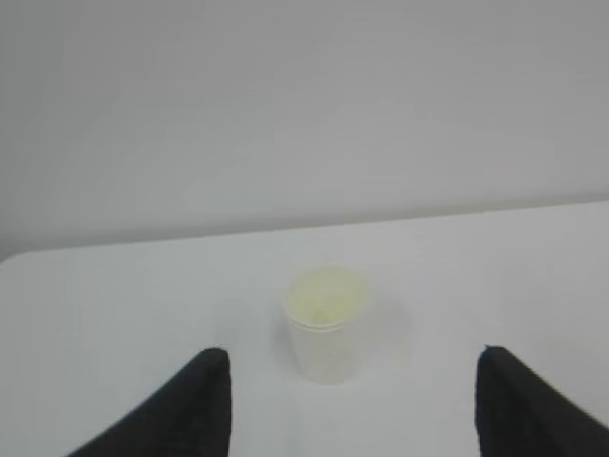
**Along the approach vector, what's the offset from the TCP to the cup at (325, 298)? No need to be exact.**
30 centimetres.

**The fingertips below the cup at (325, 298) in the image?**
Yes.

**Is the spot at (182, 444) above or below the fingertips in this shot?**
Below.

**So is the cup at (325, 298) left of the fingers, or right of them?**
Left.

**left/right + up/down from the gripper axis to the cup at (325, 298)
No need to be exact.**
2 centimetres left, 13 centimetres down.

